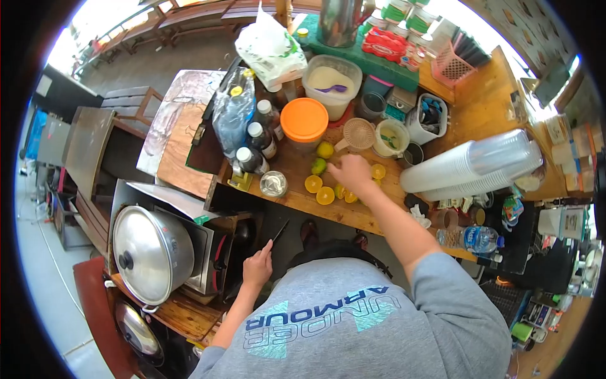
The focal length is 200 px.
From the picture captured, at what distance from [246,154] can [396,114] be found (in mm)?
510

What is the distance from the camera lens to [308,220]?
146.9 cm

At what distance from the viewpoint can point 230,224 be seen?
73.2 centimetres

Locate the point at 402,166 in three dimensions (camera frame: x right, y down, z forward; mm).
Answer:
(326, -107, 654)

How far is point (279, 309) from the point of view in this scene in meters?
0.281

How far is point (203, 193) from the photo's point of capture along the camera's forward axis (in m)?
0.716

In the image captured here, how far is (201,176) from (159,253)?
39.9 centimetres

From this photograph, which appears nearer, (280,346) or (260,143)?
(280,346)

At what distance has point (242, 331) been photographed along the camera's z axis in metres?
0.241

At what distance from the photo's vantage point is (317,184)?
0.621 m

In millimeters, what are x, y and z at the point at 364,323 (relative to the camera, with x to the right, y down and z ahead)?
(65, 162, 202)

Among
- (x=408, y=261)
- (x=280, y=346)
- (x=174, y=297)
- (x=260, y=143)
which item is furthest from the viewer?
(x=174, y=297)

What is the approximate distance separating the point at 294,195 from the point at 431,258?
0.455m

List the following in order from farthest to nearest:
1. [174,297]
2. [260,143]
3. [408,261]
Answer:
[174,297]
[260,143]
[408,261]

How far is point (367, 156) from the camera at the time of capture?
2.147 ft

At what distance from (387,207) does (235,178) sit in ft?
1.499

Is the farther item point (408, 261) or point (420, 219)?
point (420, 219)

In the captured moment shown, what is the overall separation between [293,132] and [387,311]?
42.8cm

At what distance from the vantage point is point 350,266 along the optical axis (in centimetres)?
39.5

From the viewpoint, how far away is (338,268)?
38.8 cm

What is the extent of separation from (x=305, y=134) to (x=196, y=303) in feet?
2.589

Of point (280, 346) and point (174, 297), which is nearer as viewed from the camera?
point (280, 346)

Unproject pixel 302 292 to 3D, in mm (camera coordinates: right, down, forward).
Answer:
(-19, 174, 318)
